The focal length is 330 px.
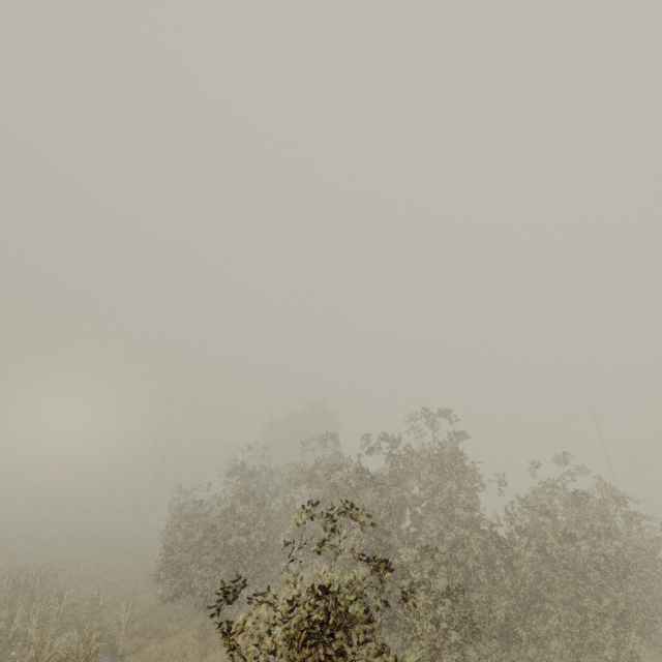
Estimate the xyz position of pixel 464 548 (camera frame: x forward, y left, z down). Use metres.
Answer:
(9.95, -4.03, 6.55)

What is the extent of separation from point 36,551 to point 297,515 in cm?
3312

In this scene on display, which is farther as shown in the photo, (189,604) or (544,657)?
(189,604)

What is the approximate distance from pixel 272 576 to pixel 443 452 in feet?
33.8

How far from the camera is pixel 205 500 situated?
21625 millimetres

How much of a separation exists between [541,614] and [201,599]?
1268 cm

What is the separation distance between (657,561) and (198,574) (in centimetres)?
1648

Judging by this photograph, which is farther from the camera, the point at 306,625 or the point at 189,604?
the point at 189,604

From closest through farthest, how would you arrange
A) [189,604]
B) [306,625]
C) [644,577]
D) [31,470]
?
[306,625]
[644,577]
[189,604]
[31,470]

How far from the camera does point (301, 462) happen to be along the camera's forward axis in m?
15.2

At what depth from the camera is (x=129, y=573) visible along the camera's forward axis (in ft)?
60.3

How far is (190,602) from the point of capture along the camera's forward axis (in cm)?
1460

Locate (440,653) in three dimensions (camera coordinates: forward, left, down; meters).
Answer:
(7.32, -2.41, 7.12)

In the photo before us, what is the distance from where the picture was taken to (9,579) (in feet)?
45.9

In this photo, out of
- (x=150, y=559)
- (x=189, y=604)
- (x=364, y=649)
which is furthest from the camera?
(x=150, y=559)

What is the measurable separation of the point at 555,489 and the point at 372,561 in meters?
10.3

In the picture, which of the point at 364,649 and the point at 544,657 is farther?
the point at 544,657

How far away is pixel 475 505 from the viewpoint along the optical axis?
12609 mm

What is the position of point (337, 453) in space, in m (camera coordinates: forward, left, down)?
(16.66, -0.34, 6.17)

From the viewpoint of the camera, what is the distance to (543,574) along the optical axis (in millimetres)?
9383

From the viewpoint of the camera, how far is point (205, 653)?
10039 millimetres

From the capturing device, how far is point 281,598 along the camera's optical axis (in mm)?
4133
